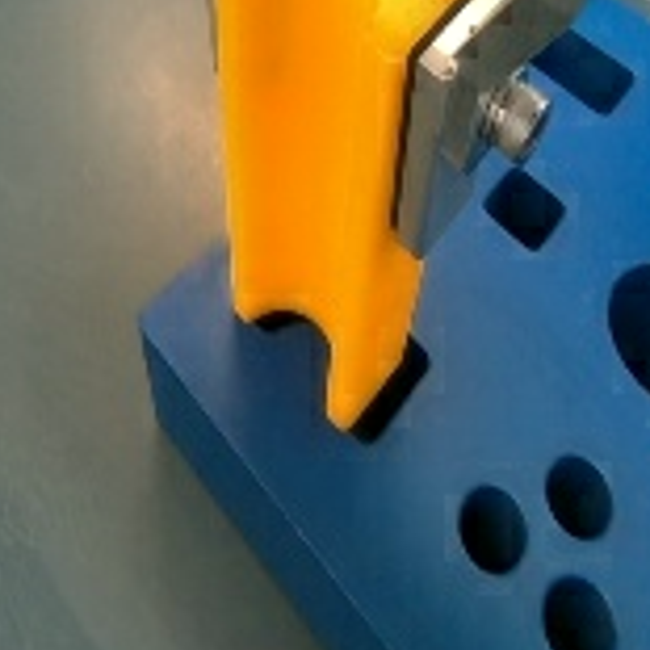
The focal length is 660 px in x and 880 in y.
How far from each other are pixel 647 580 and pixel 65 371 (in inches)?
7.61

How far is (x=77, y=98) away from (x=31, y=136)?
2.6 cm

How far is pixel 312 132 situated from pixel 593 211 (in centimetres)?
12.4

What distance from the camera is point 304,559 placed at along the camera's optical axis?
17.9cm

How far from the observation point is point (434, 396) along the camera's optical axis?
0.190 meters

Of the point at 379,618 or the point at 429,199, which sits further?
the point at 379,618

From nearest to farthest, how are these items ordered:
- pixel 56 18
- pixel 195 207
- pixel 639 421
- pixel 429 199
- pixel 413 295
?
pixel 429 199 < pixel 413 295 < pixel 639 421 < pixel 195 207 < pixel 56 18

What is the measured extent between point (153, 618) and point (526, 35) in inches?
6.67

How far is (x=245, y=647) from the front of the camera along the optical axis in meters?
0.204

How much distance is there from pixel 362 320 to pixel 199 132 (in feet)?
0.567

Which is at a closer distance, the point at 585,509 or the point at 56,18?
the point at 585,509

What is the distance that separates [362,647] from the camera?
175mm

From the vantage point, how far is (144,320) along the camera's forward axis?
0.637 feet

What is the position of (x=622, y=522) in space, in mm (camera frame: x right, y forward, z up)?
(78, 178, -39)

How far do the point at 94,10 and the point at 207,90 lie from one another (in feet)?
0.251

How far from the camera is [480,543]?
196 mm

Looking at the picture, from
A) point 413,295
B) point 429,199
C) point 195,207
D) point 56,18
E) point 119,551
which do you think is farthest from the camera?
point 56,18

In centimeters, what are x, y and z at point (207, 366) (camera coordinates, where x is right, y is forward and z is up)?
(-3.4, 18.9, -0.9)

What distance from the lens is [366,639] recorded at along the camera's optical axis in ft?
0.558

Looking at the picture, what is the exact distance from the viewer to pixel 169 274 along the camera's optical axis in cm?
26.1

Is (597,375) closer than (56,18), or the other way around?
(597,375)

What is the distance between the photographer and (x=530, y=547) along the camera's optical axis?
173 millimetres

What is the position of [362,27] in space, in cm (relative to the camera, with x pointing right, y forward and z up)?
(0.7, 11.8, 4.1)
